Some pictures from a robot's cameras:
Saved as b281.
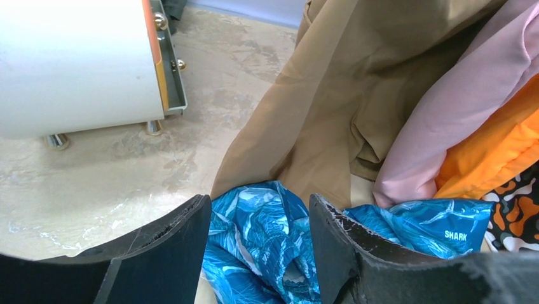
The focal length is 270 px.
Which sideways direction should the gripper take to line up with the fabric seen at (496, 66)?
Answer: right
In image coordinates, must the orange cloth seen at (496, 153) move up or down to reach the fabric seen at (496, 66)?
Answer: up
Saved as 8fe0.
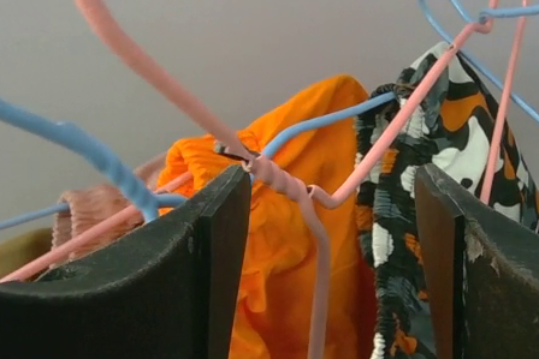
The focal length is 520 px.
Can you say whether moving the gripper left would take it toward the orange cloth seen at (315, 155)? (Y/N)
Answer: Y
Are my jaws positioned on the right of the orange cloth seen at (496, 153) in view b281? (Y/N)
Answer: N
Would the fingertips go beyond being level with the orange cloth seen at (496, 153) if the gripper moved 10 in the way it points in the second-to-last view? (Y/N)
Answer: Y
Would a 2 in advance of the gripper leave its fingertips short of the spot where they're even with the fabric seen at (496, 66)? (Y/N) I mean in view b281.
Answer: Y
